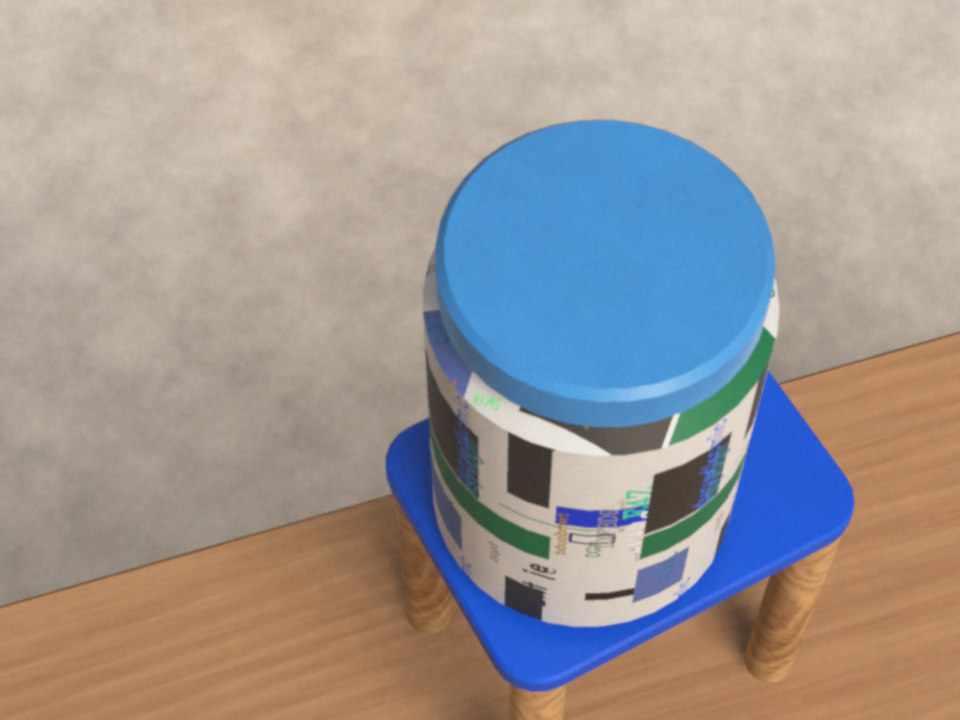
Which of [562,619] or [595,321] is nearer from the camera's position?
[595,321]

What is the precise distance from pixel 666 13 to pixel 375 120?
264mm

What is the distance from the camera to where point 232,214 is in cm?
144.1

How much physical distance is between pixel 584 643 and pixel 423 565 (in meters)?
0.090

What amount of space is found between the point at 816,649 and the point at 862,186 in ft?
2.942

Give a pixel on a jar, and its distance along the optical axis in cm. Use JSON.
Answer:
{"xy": [594, 366], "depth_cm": 38.9}

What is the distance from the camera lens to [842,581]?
0.620m

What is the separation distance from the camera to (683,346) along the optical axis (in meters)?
0.392

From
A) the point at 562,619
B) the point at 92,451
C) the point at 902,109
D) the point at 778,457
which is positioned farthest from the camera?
the point at 902,109

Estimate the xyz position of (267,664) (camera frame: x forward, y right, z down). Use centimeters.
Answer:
(60.6, -6.9, 10.0)

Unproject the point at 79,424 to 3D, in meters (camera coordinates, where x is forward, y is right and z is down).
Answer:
(1.346, -0.291, 0.047)

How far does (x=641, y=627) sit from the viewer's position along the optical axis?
49.0cm

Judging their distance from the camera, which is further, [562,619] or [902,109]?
[902,109]

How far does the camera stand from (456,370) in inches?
16.14

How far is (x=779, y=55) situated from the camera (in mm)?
1521

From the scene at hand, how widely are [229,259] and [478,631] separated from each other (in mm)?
961

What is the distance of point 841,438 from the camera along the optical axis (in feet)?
2.126

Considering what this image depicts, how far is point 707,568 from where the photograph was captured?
0.498 metres
